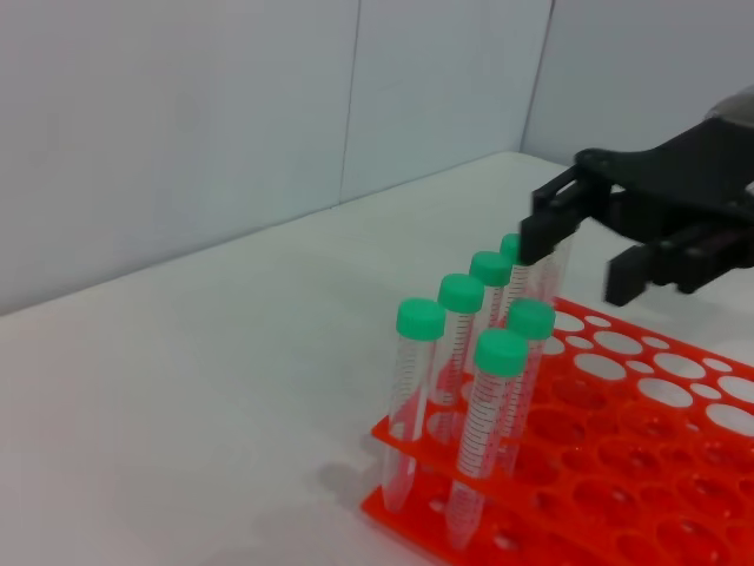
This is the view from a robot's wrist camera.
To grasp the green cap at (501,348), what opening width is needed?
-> 0.020 m.
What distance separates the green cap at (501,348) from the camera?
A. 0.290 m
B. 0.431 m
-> A
